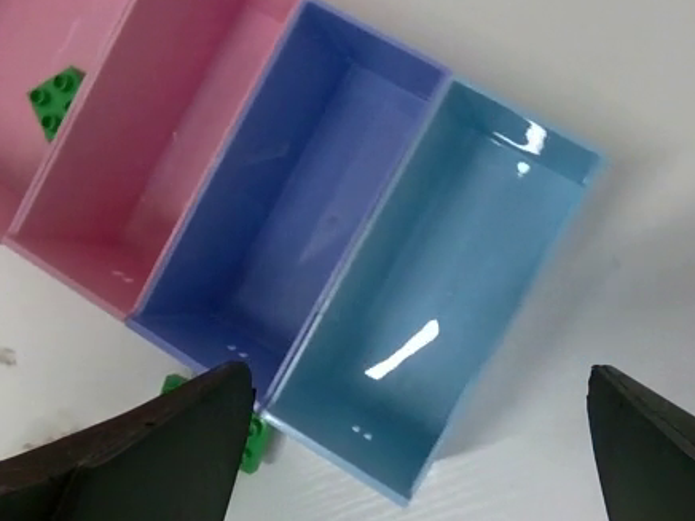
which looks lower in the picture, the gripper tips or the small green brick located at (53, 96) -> the gripper tips
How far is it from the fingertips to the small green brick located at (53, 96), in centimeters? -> 31 centimeters
